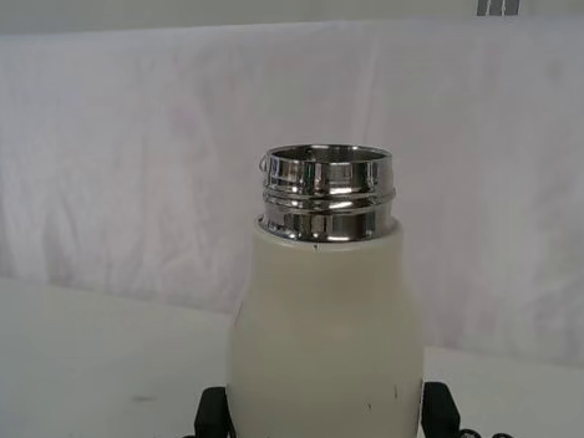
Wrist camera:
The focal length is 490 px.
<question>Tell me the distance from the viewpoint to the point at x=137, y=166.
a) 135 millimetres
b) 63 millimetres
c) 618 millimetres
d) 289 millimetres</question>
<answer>c</answer>
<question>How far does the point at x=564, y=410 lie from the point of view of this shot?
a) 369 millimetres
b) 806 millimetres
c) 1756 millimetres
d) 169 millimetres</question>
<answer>a</answer>
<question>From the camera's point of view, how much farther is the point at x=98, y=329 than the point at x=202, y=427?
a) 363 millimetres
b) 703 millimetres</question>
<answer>a</answer>
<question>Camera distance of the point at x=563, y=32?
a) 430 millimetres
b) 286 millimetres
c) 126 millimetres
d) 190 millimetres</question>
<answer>a</answer>
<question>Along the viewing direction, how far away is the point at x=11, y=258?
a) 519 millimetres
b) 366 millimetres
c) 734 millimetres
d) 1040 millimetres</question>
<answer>c</answer>
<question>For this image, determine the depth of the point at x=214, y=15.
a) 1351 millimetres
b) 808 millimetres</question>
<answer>b</answer>
